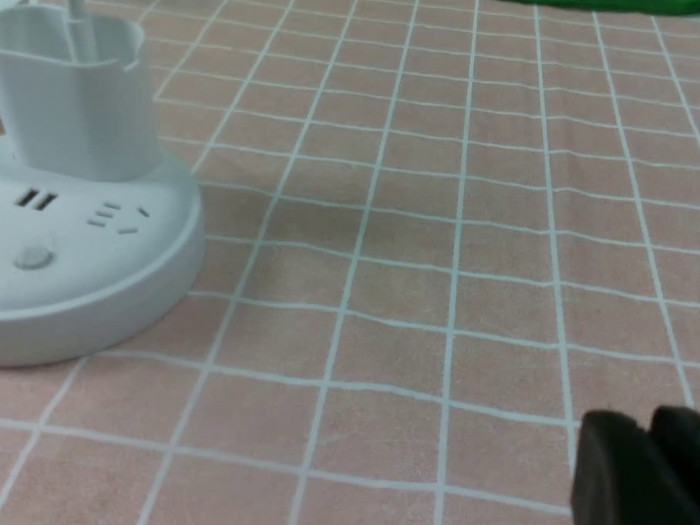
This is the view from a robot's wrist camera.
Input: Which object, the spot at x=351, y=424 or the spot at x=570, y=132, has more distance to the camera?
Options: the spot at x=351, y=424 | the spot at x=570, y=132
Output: the spot at x=570, y=132
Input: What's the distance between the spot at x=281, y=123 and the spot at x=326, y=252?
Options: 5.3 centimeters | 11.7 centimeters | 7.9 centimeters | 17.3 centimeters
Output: 11.7 centimeters
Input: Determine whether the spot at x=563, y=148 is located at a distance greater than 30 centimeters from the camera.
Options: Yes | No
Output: Yes
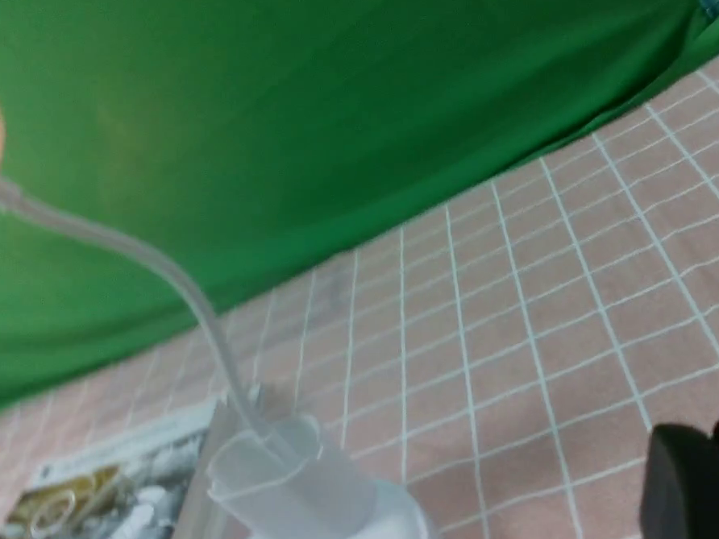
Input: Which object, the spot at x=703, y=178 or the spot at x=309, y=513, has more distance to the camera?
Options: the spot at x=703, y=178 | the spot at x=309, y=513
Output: the spot at x=703, y=178
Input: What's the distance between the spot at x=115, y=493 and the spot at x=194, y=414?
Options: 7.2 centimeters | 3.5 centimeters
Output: 7.2 centimeters
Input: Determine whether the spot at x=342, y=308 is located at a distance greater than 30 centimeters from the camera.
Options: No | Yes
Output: Yes
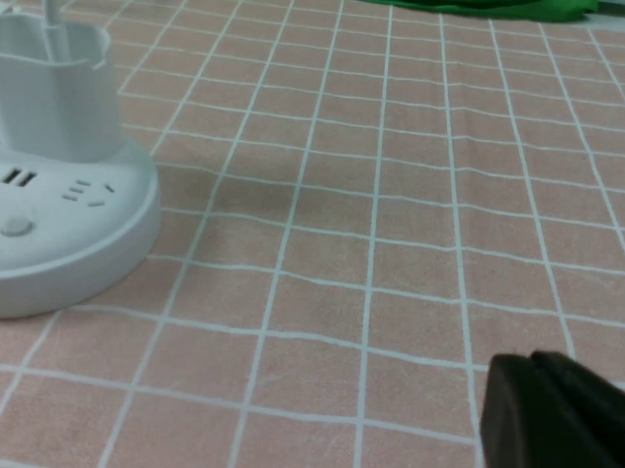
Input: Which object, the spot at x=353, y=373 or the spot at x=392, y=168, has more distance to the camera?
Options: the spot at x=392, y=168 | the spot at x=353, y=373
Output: the spot at x=392, y=168
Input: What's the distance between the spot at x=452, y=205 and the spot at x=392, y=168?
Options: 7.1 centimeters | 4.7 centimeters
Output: 4.7 centimeters
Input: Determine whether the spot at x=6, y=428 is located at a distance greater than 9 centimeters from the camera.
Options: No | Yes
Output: Yes
